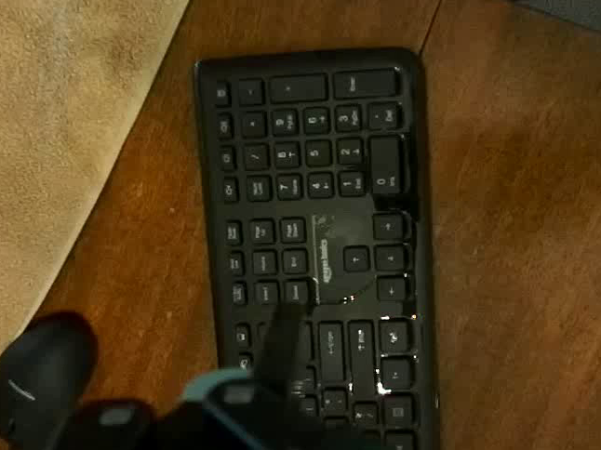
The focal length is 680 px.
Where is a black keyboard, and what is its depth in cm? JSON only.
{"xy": [311, 116], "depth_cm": 40.6}
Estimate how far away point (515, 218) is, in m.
0.40
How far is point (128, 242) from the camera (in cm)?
45.6
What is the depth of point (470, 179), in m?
0.40
